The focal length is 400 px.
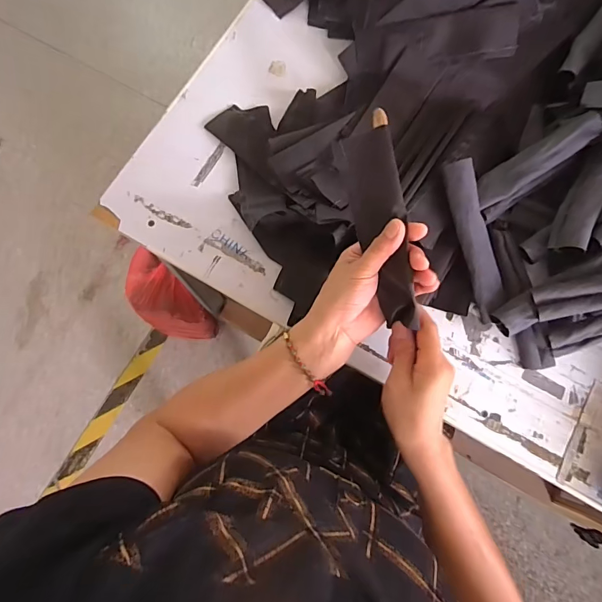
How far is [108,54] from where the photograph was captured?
1526mm

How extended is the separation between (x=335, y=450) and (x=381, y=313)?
0.779ft

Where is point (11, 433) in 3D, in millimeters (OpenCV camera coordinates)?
(-847, 388, 1182)

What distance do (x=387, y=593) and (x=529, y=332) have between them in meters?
0.33

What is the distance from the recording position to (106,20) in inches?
60.33

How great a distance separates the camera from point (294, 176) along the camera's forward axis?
0.48 meters

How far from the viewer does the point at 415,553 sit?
319mm

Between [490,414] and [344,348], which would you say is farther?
[490,414]

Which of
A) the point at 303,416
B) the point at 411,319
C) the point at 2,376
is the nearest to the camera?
the point at 411,319

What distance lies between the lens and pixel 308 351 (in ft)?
1.28

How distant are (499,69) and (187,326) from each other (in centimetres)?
86.8

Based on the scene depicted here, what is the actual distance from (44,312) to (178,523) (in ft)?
4.15

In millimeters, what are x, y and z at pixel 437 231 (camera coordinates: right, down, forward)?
(160, -82, 472)

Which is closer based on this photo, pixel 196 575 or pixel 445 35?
pixel 196 575

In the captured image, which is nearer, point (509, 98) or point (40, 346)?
point (509, 98)

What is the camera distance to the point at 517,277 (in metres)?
0.48

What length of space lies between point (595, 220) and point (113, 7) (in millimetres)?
1832

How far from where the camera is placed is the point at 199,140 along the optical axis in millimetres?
522

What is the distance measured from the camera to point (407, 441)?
38.2 cm

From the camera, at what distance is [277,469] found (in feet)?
1.05

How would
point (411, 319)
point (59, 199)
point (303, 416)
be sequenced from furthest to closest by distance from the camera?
point (59, 199)
point (303, 416)
point (411, 319)

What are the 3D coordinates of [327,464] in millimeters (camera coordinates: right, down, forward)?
(31, 192, 475)

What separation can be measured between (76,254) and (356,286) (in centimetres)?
116.4
